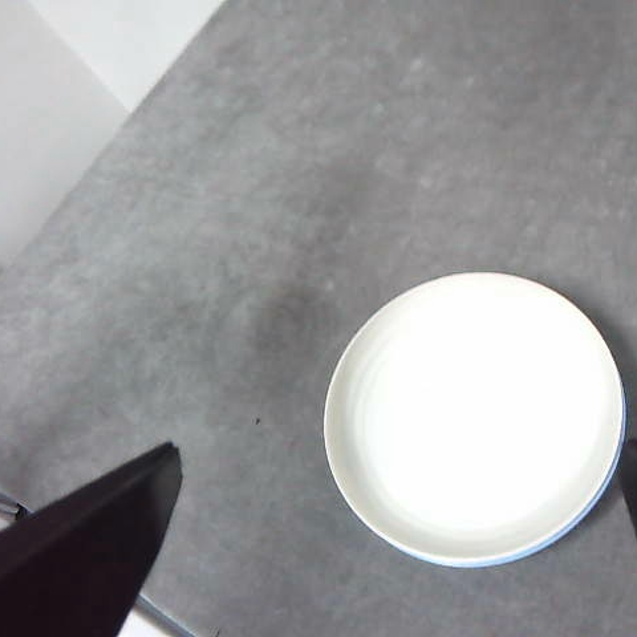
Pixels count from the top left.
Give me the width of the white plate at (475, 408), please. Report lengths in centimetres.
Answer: 20.1 cm
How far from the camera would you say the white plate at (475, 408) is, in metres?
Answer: 0.425 m
